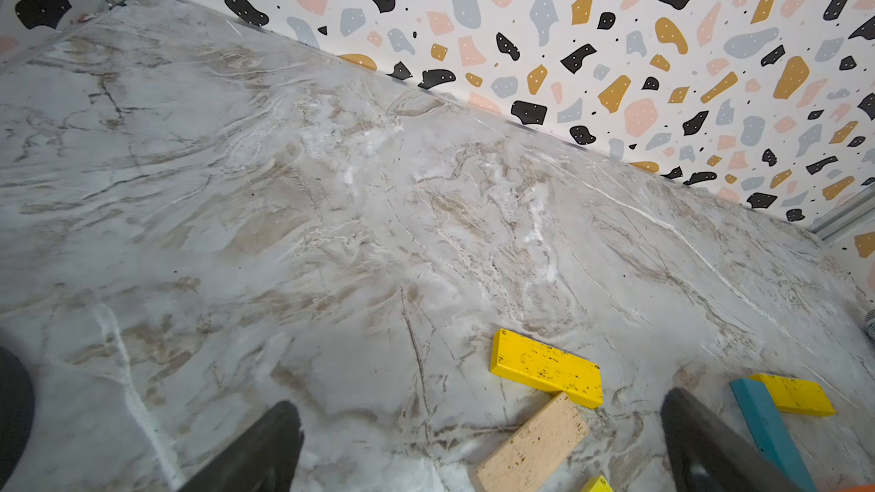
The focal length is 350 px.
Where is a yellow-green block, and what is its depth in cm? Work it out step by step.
Position in the image: (527, 362)
Edge pixels: (492, 349), (601, 387)
Span in the image = √((601 − 492)² + (387 − 349)²) = 115 px
Actual span ≈ 9.2 cm
Distance from the camera = focal length × actual span / span in the image = 350 × 9.2 / 115 = 28.0 cm
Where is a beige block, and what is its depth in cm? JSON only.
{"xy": [520, 465], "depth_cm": 21.8}
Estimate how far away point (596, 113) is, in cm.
53.4
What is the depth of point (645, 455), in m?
0.27
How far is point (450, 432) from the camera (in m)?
0.23
